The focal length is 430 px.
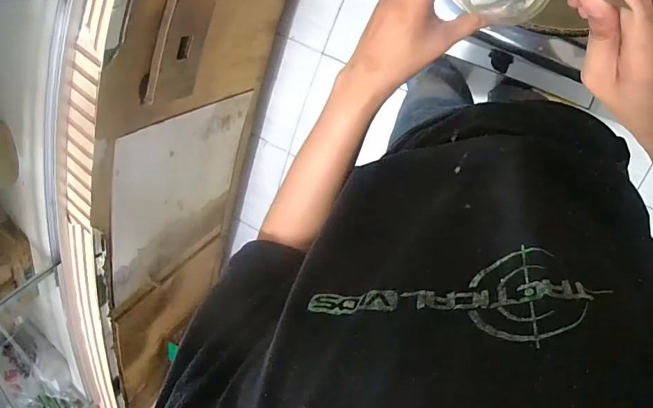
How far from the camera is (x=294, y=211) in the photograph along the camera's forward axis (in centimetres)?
39.0

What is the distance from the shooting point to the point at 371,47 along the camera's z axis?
310 millimetres

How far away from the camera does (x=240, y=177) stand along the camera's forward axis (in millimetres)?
1541

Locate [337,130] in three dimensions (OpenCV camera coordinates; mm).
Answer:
(9, -60, 355)

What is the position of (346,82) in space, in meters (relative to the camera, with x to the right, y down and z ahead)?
(0.014, -0.098, 0.338)

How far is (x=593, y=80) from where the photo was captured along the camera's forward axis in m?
0.20

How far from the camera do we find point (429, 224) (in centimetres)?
30.8

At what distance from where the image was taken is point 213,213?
1474mm

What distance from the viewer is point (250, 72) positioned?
123.8 centimetres

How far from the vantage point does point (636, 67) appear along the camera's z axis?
0.16 m

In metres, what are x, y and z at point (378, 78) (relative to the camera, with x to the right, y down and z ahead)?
(0.039, -0.096, 0.319)

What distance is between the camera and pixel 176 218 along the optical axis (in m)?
1.24
